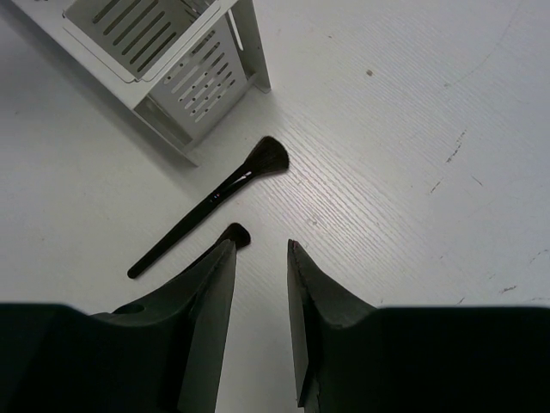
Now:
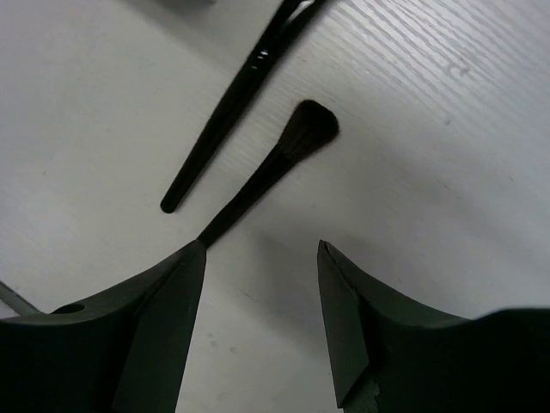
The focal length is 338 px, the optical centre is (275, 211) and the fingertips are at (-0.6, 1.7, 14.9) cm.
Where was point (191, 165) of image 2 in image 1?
[157, 249]
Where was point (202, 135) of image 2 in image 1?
[171, 231]
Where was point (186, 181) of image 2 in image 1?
[150, 259]
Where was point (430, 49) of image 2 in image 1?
[299, 210]
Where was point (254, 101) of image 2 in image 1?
[207, 219]
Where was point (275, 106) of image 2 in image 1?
[217, 223]
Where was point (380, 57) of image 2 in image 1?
[275, 209]
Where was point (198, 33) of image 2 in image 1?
[184, 179]
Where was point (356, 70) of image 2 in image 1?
[263, 213]
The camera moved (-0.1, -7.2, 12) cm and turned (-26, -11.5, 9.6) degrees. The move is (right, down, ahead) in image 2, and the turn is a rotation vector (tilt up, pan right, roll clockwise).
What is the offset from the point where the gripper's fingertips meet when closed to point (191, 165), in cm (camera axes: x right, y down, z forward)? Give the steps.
In image 1: (157, 249)
Lens distortion: small
Corrected for the turn = (157, 249) rotated by (26, 11.5, -9.6) degrees = (221, 107)
Disparity in y = 107 - 165 = -58 px
Pixels from centre = 107 - 211 = -104 px
Depth = (focal length × move down - pixels from centre × move ahead) / disparity = (338 × (-7.2) - (-104) × 12) / (-58) = (-2433.6 - (-1248)) / (-58) = -1185.6 / (-58) = 20.4 cm
Right of the camera = (x - centre x) × depth / focal length = (191 - 275) × 20.4 / 338 = -5.1 cm
Down from the camera = (y - centre y) × depth / focal length = (165 - 211) × 20.4 / 338 = -2.8 cm
Offset = (right, down, depth) - fingertips = (-5.1, -2.8, 20.4) - (-0.6, 1.7, 14.9) = (-4.5, -4.5, 5.5) cm
Between the fingers? no
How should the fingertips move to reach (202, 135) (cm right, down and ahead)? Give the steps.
In image 1: (171, 231)
Lens distortion: small
Corrected for the turn = (171, 231) rotated by (26, 11.5, -9.6) degrees = (230, 86)
Disparity in y = 86 - 135 = -49 px
Pixels from centre = 86 - 211 = -125 px
Depth = (focal length × move down - pixels from centre × move ahead) / disparity = (338 × (-7.2) - (-125) × 12) / (-49) = (-2433.6 - (-1500)) / (-49) = -933.6 / (-49) = 19.1 cm
Right of the camera = (x - centre x) × depth / focal length = (202 - 275) × 19.1 / 338 = -4.1 cm
Down from the camera = (y - centre y) × depth / focal length = (135 - 211) × 19.1 / 338 = -4.3 cm
Offset = (right, down, depth) - fingertips = (-4.1, -4.3, 19.1) - (-0.6, 1.7, 14.9) = (-3.5, -6.0, 4.2) cm
Between the fingers? no
